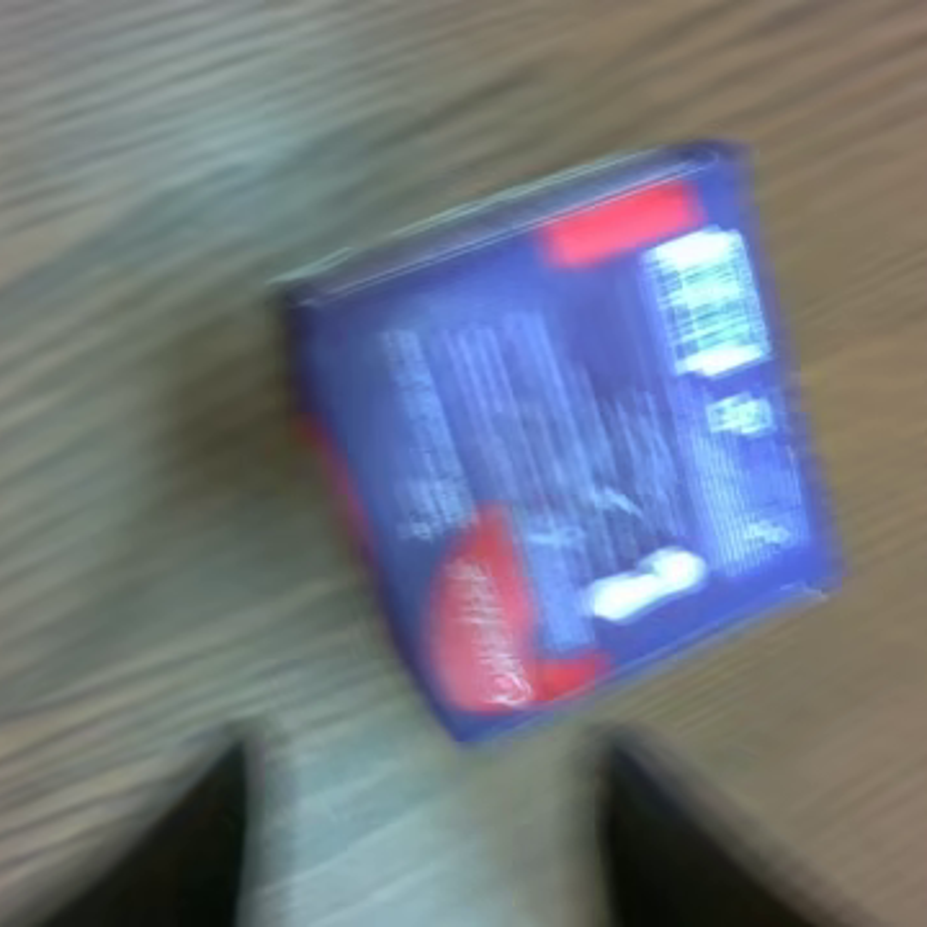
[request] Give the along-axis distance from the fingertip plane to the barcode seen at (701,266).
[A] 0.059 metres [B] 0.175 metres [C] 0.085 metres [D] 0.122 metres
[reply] D
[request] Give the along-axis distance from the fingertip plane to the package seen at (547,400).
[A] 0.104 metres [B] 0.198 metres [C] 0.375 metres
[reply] A
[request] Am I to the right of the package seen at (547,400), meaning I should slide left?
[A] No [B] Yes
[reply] A
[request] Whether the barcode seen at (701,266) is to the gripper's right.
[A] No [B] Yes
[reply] B
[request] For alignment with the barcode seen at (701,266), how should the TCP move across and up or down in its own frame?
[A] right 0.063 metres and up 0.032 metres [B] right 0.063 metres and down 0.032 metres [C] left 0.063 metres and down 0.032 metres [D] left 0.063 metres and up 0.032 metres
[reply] A
